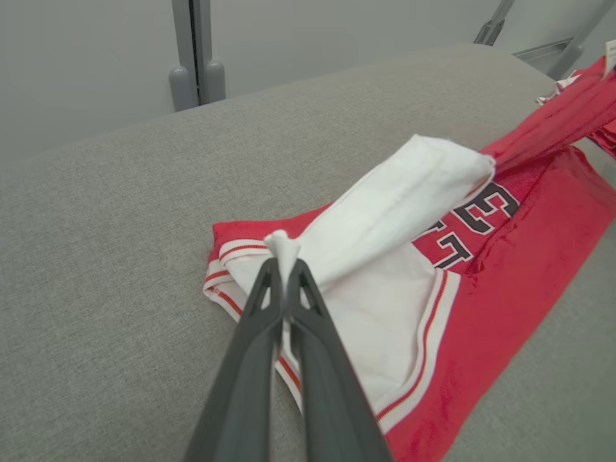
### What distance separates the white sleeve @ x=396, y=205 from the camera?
Approximately 161 millimeters.

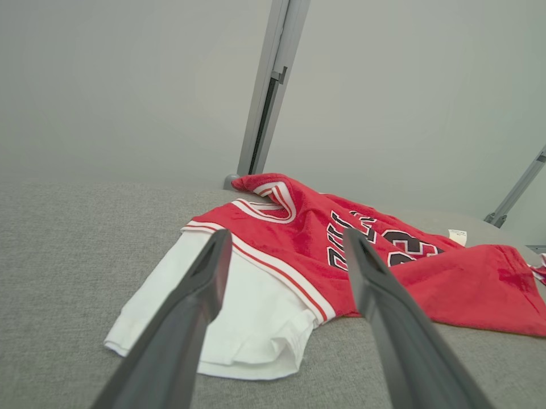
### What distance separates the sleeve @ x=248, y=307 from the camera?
Approximately 200 millimeters.

